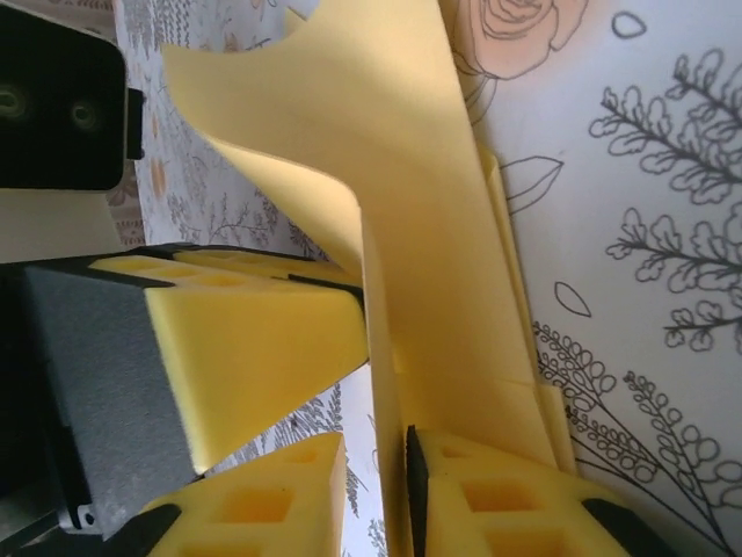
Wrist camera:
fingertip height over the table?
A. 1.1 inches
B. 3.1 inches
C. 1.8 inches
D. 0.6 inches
D.
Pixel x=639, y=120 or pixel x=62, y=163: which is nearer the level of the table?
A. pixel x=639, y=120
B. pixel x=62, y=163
A.
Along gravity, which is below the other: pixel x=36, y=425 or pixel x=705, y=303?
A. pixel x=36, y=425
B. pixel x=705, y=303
B.
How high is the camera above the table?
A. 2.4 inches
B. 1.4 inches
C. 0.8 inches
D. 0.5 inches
A.
